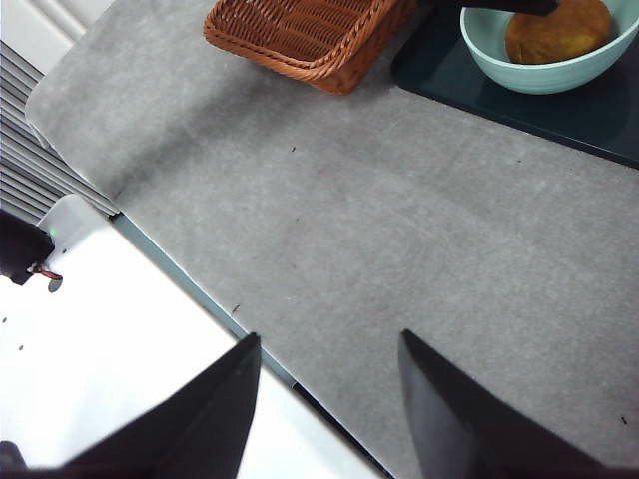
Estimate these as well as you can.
what's the in-plane offset to the bowl at <484, 25> from the tool tip's line
A. right: 120mm / up: 99mm
B. left: 120mm / down: 99mm
C. right: 120mm / down: 99mm
D. left: 120mm / up: 99mm
Answer:
A
In this image, is the wicker basket at <326, 59> less than 600mm from the tips of the fingers?
A. Yes
B. No
Answer:
A
Looking down the gripper's axis, how far ahead of the tips is the bowl at <484, 25>?
A. 278mm
B. 607mm
Answer:
A
